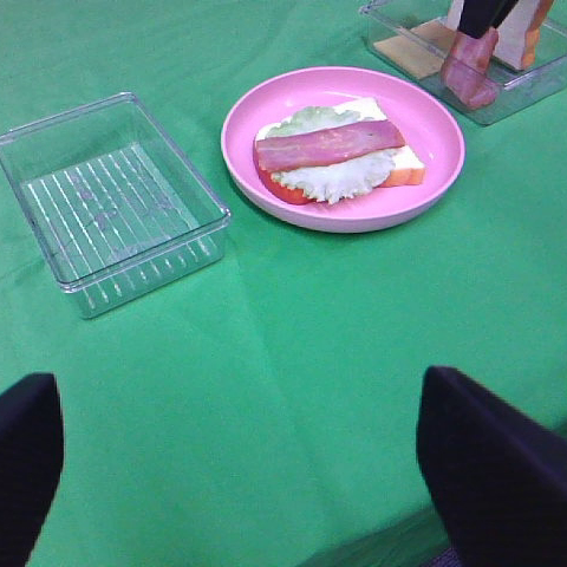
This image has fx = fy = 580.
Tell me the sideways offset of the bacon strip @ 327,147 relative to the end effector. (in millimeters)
My estimate is 84 millimeters to the right.

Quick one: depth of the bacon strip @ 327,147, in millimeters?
I'd say 503 millimeters.

